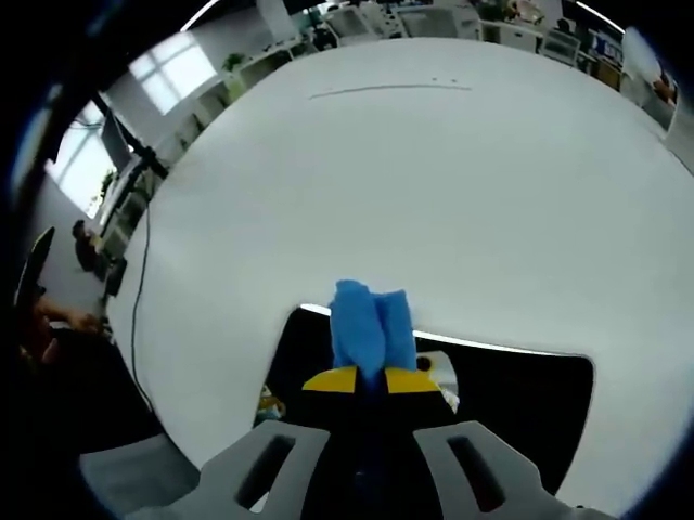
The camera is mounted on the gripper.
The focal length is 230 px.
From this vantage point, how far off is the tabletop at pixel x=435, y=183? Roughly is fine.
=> 182 millimetres
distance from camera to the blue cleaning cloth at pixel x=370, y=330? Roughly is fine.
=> 108 millimetres
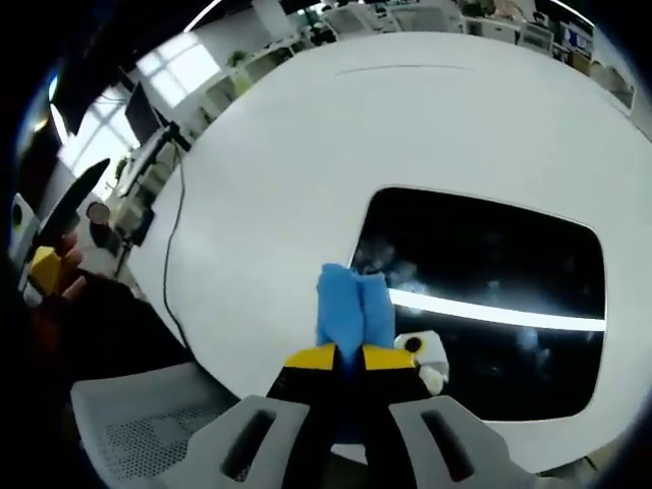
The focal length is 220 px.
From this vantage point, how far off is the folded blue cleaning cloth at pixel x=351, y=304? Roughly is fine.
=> 111 millimetres
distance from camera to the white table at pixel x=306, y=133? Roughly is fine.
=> 269 millimetres
